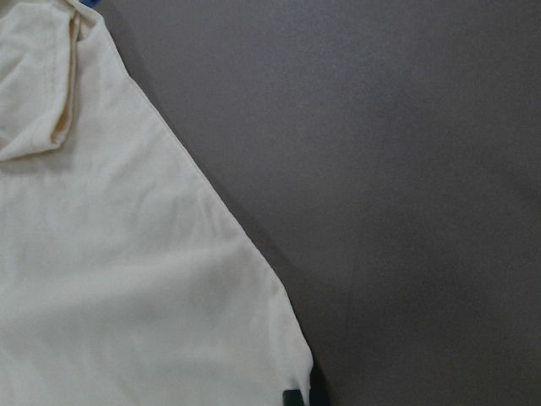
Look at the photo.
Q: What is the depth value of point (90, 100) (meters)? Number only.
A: 0.227
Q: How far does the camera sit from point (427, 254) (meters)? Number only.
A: 0.162
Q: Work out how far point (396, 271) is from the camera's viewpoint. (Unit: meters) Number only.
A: 0.165
